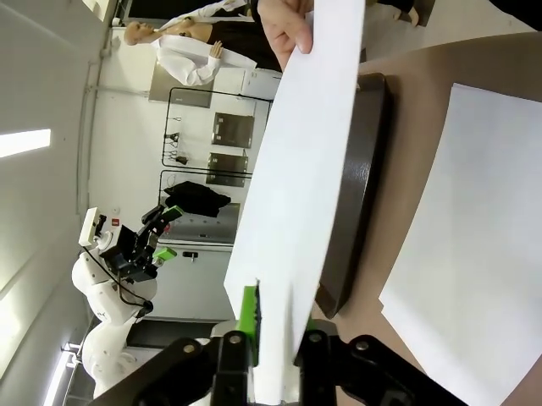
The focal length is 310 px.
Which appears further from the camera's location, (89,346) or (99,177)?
(99,177)

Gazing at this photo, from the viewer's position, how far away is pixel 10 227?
6.645 ft

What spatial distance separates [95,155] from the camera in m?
3.747

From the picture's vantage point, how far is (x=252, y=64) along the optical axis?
180.4 centimetres

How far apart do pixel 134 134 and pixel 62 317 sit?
8.701ft

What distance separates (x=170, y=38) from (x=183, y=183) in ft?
8.691

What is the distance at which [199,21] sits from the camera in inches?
67.48

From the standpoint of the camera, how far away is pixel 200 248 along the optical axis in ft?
14.876

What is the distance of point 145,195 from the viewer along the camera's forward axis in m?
4.116

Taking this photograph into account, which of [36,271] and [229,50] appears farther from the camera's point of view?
[36,271]

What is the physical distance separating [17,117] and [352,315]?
2.981 m

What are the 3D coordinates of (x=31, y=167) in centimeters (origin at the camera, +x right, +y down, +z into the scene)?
(-239.5, -43.6, 234.8)

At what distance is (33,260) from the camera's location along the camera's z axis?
97.58 inches

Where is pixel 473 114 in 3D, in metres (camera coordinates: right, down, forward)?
(0.206, -0.100, 0.256)

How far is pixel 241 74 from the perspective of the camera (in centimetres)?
381.2

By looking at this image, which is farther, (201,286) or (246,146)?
(201,286)

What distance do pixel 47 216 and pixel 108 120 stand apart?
1.583m
